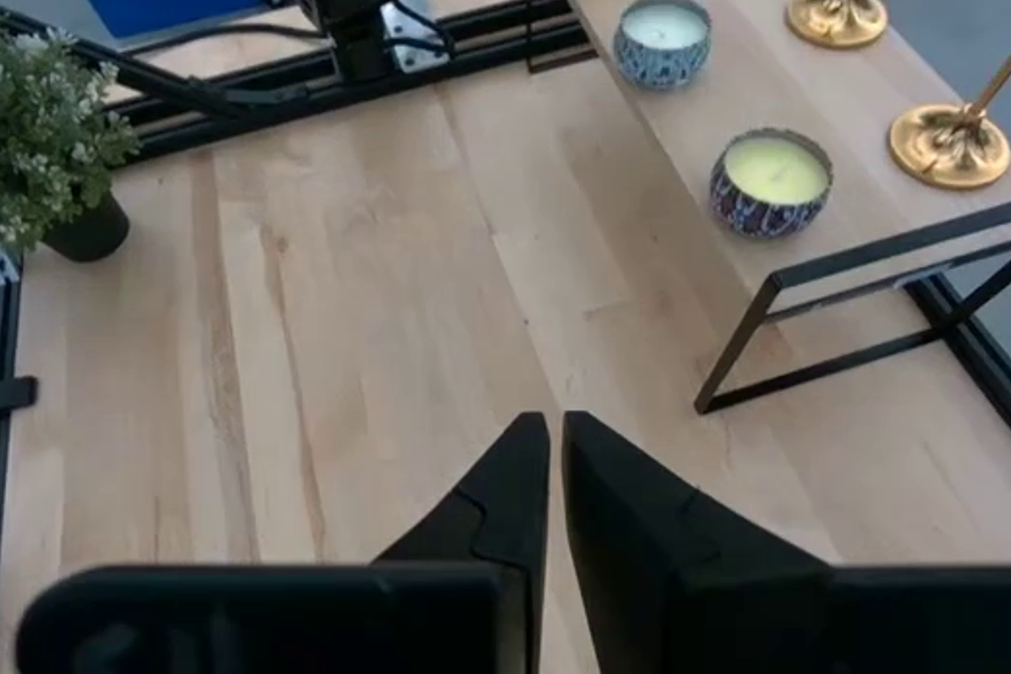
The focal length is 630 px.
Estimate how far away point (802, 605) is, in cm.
3.7
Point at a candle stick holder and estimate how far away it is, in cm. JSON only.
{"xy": [833, 14], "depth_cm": 43.3}
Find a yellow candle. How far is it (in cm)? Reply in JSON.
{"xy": [773, 169], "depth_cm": 34.4}
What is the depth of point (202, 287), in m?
0.55
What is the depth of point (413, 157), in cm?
61.1
